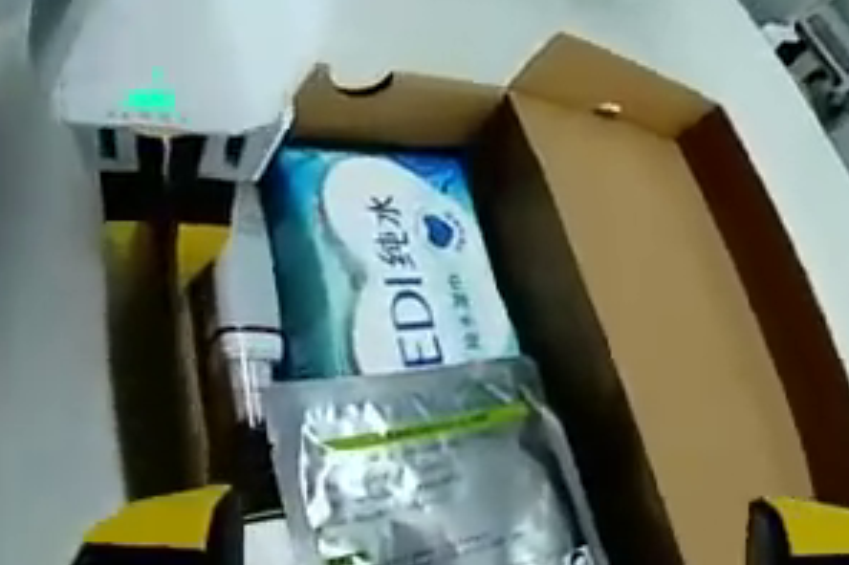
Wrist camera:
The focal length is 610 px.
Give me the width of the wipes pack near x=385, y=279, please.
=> Around 8.9 centimetres
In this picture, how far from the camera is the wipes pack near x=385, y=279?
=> Around 23.2 centimetres
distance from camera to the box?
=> Around 27.7 centimetres
